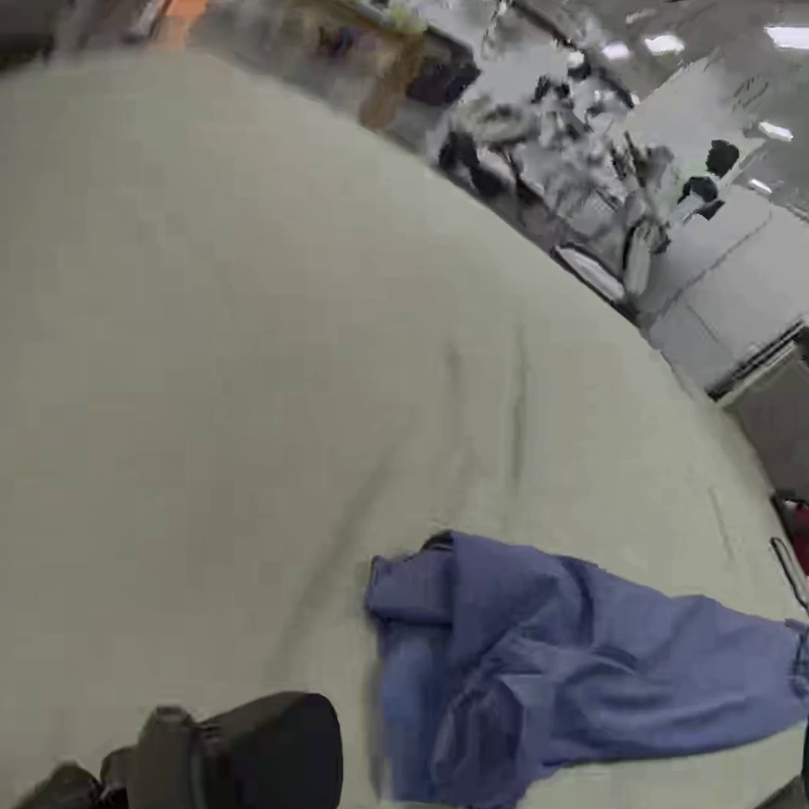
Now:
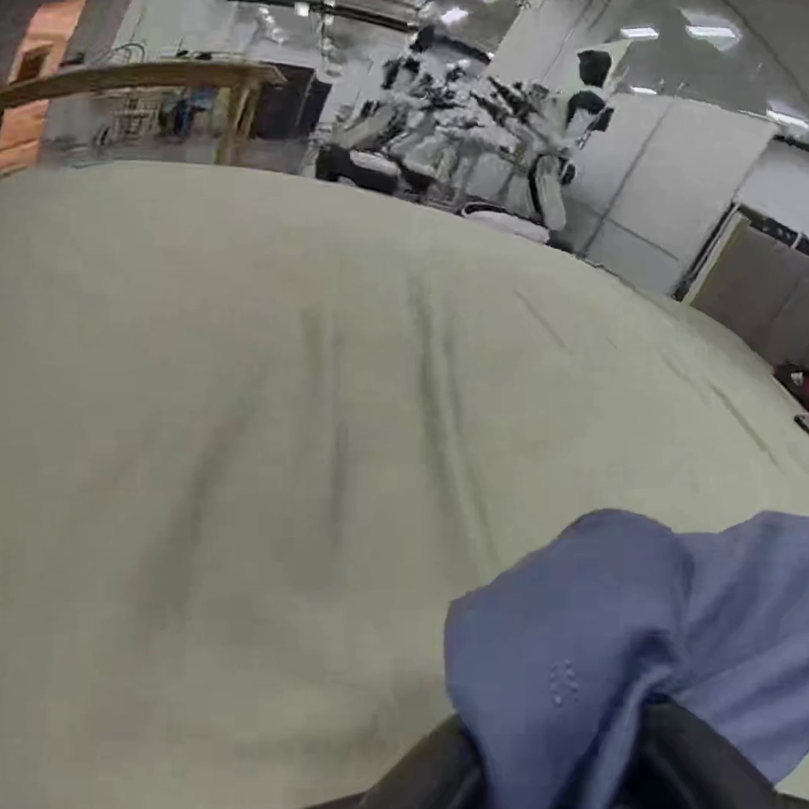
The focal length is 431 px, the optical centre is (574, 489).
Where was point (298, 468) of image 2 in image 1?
[434, 451]
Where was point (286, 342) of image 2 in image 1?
[430, 352]
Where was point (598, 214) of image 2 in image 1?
[675, 290]
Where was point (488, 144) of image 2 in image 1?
[601, 187]
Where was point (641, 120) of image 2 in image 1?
[745, 219]
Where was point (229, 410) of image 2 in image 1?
[394, 392]
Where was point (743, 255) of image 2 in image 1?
[783, 382]
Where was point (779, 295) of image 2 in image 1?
[802, 427]
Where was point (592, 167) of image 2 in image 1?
[685, 248]
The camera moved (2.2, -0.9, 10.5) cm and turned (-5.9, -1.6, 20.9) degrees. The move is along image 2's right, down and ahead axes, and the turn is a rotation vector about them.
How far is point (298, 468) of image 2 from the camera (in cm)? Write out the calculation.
In image 1: (434, 451)
Lens distortion: too large to triangulate
Estimated depth ~ 14.6 cm
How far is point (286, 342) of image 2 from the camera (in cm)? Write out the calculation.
In image 1: (430, 352)
Lens distortion: too large to triangulate
Estimated depth ~ 19.8 cm
